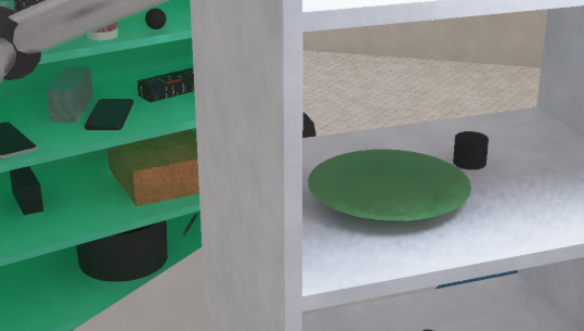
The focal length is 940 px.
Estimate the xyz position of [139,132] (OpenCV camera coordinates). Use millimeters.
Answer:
(-292, -62, 1816)

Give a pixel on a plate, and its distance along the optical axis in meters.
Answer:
(389,185), 0.891 meters

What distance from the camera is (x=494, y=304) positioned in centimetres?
111.5

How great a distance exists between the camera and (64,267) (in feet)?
6.83

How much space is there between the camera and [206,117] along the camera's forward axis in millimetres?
906

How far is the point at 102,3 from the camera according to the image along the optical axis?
1.17 metres

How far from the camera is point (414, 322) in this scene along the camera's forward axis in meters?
1.08

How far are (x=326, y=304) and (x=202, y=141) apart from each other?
0.27 meters

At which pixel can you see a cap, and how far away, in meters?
[470, 150], 0.921 meters

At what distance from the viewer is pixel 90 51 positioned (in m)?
1.70

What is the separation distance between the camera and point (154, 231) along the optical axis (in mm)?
2022

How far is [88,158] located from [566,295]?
131.8cm

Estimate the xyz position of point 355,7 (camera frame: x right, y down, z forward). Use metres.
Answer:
(0.044, -0.108, 0.642)

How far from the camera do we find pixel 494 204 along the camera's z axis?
33.95 inches
